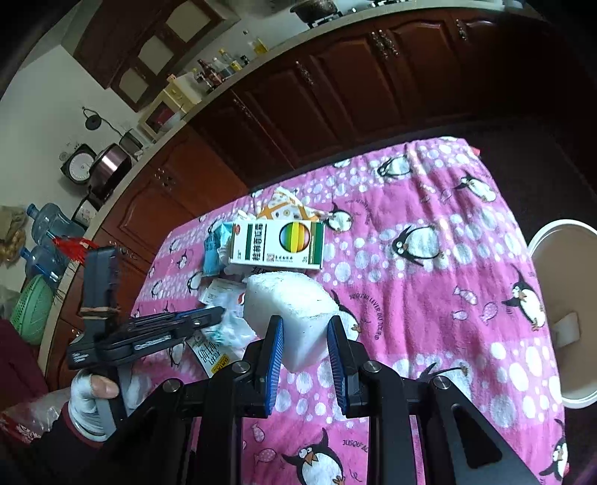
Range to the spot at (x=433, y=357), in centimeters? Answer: The distance between the lens and the spot at (x=433, y=357) is 15.3 centimeters.
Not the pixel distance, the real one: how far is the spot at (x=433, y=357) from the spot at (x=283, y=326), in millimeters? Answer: As the crow flies, the spot at (x=433, y=357) to the spot at (x=283, y=326) is 125 millimeters.
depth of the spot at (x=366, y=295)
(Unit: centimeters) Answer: The camera is separated from the spot at (x=366, y=295) by 21.9 centimeters.
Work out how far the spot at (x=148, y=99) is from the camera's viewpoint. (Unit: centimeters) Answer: Measured from the camera, the spot at (x=148, y=99) is 120.3 centimeters away.
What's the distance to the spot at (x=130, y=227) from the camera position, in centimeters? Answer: The camera sees the spot at (x=130, y=227) at a depth of 83.3 centimeters.
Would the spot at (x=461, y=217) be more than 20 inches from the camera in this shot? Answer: No
